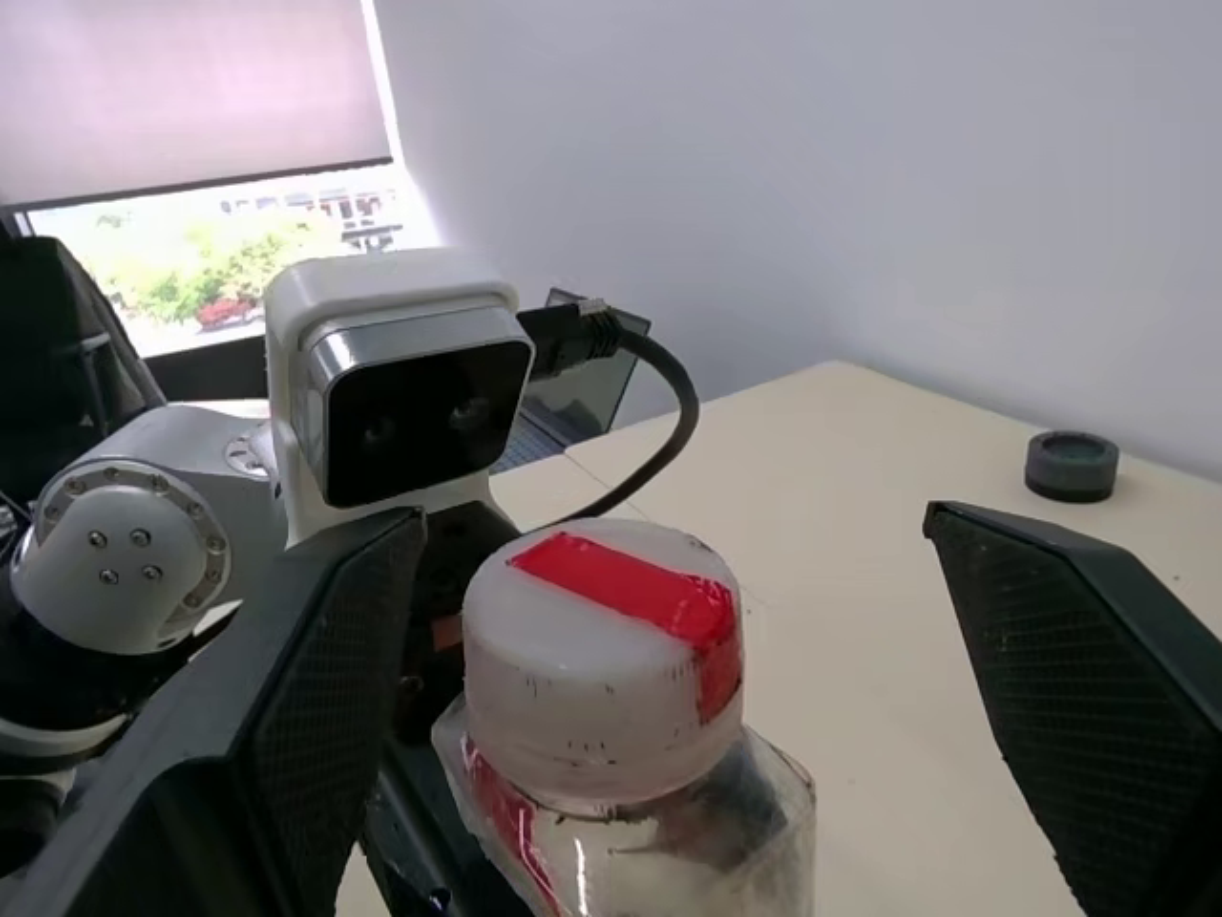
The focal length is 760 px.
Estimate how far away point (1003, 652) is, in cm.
8.5
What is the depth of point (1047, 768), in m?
0.077
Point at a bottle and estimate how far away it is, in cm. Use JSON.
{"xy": [613, 782], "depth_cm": 9.0}
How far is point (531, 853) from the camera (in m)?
0.097
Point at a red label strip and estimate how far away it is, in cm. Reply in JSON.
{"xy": [690, 606], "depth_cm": 9.3}
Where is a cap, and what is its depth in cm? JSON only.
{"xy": [600, 621], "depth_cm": 9.2}
